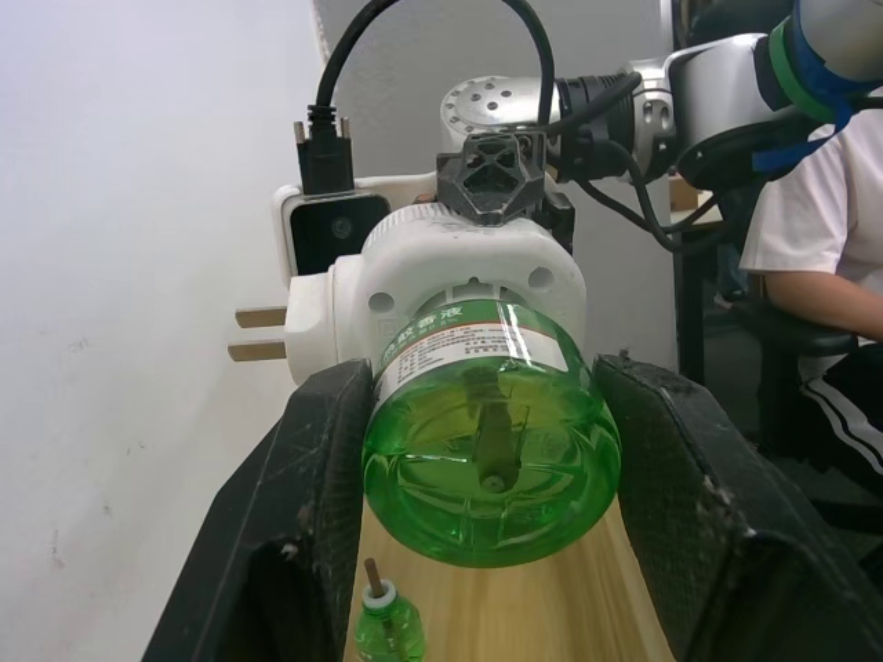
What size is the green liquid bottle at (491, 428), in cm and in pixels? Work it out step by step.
Actual size ≈ 4.6 cm
Endpoints: (491, 301), (491, 566)
Size in the image = 566 - 301 = 265 px
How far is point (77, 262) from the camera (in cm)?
29.8
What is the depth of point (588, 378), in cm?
8.8
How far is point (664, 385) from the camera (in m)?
0.077
